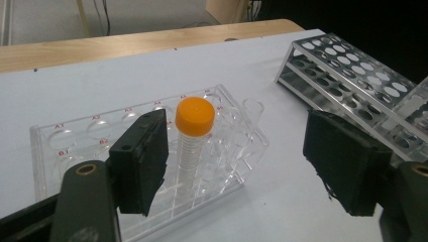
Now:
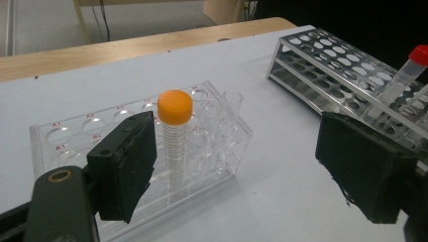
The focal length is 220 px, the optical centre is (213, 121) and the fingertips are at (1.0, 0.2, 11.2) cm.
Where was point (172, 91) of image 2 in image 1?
[192, 98]
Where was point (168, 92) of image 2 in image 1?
[188, 99]
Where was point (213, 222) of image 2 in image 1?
[221, 235]
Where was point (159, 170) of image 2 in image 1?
[171, 182]
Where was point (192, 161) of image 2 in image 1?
[202, 171]
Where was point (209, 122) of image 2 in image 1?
[223, 130]
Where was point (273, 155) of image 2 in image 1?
[282, 164]
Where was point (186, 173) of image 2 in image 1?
[195, 183]
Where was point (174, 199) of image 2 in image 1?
[180, 209]
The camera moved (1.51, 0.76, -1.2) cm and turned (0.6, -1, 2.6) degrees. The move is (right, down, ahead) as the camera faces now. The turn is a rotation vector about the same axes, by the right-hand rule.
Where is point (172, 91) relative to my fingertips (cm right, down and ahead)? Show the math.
In image 1: (192, 98)
Lens distortion: small
Corrected for the turn = (192, 98) rotated by (-0.6, 1, -2.6) degrees = (195, 101)
Disparity in x = 195 − 172 = 23 px
Pixels from centre = 195 − 213 = -18 px
Depth = (focal length × move right − pixels from centre × move ahead) / disparity = (220 × 1.51 − (-18) × (-1.2)) / 23 = (332.2 − 21.6) / 23 = 310.6 / 23 = 13.5 cm
Right of the camera = (x − centre x) × depth / focal length = (172 − 213) × 13.5 / 220 = -2.5 cm
Down from the camera = (y − centre y) × depth / focal length = (91 − 121) × 13.5 / 220 = -1.8 cm
From the fingertips = (right, down, depth) − fingertips = (-2.5, -1.8, 13.5) − (1.0, 0.2, 11.2) = (-3.5, -2.0, 2.3) cm
Would the fingertips close on that exact spot? no
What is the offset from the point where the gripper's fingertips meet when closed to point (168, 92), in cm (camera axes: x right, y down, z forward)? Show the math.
In image 1: (188, 99)
Lens distortion: small
Corrected for the turn = (188, 99) rotated by (-0.6, 1, -2.6) degrees = (191, 102)
Disparity in x = 191 − 168 = 23 px
Pixels from centre = 191 − 213 = -22 px
Depth = (focal length × move right − pixels from centre × move ahead) / disparity = (220 × 1.51 − (-22) × (-1.2)) / 23 = (332.2 − 26.4) / 23 = 305.8 / 23 = 13.3 cm
Right of the camera = (x − centre x) × depth / focal length = (168 − 213) × 13.3 / 220 = -2.7 cm
Down from the camera = (y − centre y) × depth / focal length = (92 − 121) × 13.3 / 220 = -1.8 cm
From the fingertips = (right, down, depth) − fingertips = (-2.7, -1.8, 13.3) − (1.0, 0.2, 11.2) = (-3.7, -2.0, 2.1) cm
Would the fingertips close on that exact spot? no
